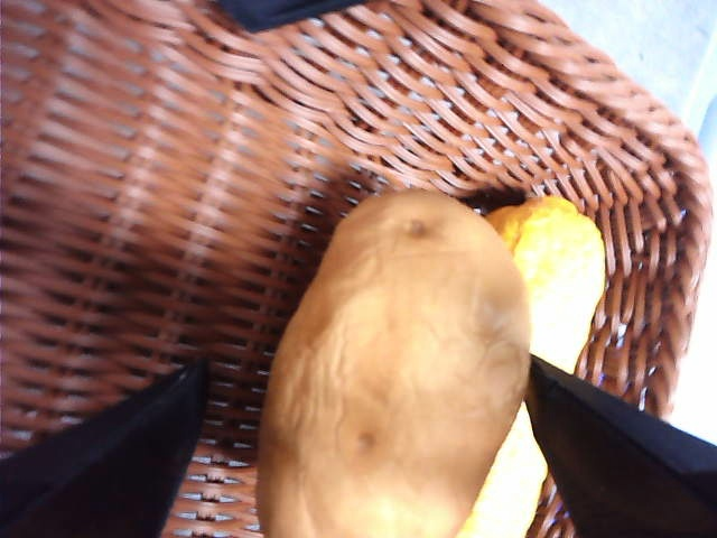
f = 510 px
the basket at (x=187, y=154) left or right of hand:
Left
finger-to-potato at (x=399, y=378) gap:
34mm
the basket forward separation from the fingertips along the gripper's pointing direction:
35mm
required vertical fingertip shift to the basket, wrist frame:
51mm up
